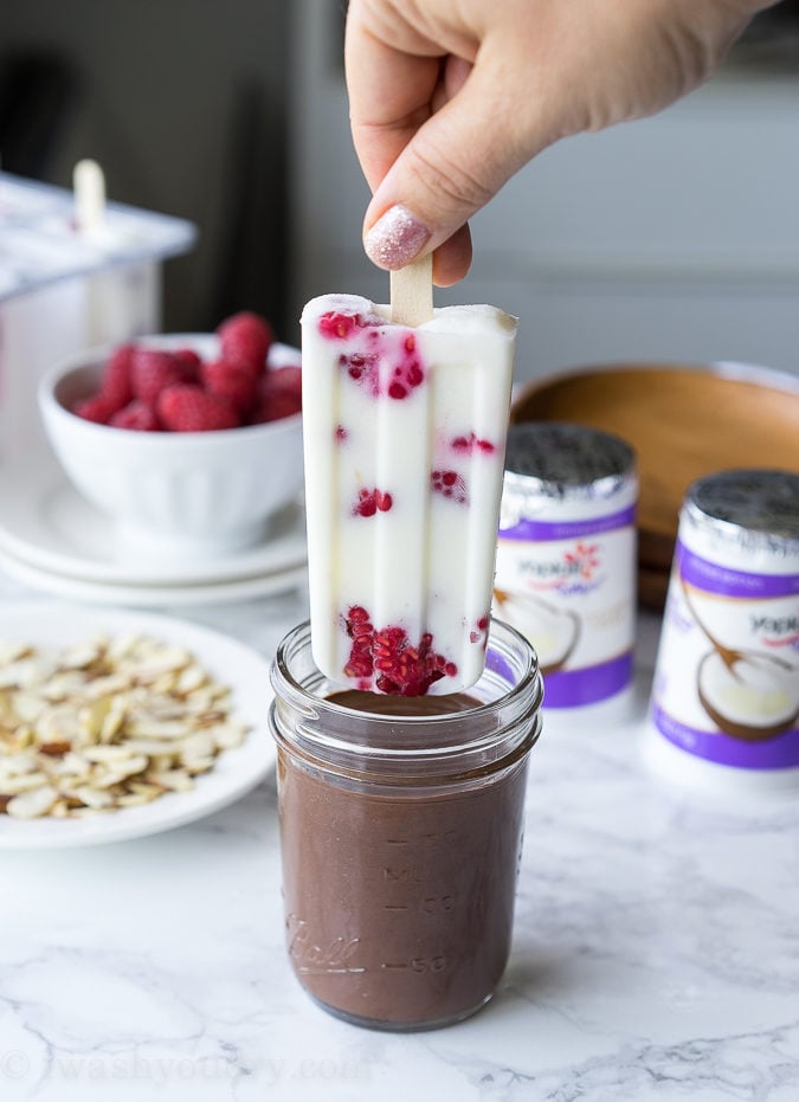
I'm trying to figure out if the mason jar at column 401, row 835 or the foil lid on yogurt cup at column 565, row 469 is closer to the camera. Which? Tell me briefly.
Closer: the mason jar
So which is larger, the foil lid on yogurt cup at column 565, row 469 or else the yogurt container at column 569, row 556? Tell me briefly.
The yogurt container, I'd say.
I'm curious how wide the bowl of raspberries at column 182, row 435 is. I need it in mm. Tell me briefly.
Approximately 108 mm.
From end to end, how long is the mason jar at column 401, row 835 in mm? Tell me briefly.
I make the mason jar at column 401, row 835 about 126 mm.
For a two-finger grasp, how wide is the mason jar at column 401, row 835 in mm? Tell me briefly.
I'd say 72 mm.
